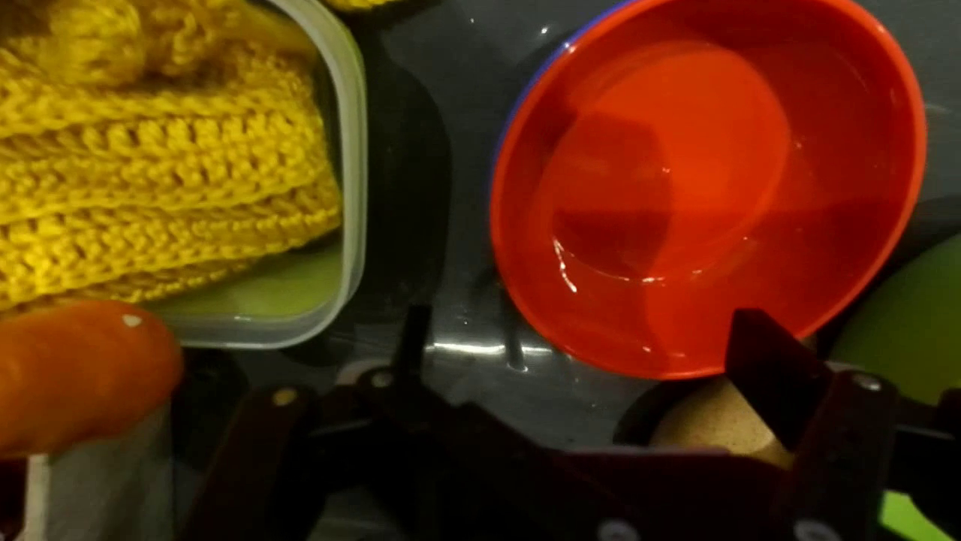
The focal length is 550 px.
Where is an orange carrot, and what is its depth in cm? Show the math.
Location: (83, 376)
Endpoints: (76, 300), (95, 438)
Size in the image = sqrt((95 - 76)^2 + (438 - 300)^2) = 139 px
Actual size: about 3.6 cm
Depth = focal length * actual size / size in the image = 550 * 3.6 / 139 = 14.2 cm
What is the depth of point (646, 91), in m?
0.203
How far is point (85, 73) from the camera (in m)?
0.143
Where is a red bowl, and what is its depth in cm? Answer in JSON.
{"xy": [676, 173], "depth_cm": 21.8}
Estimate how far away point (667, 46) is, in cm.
19.4
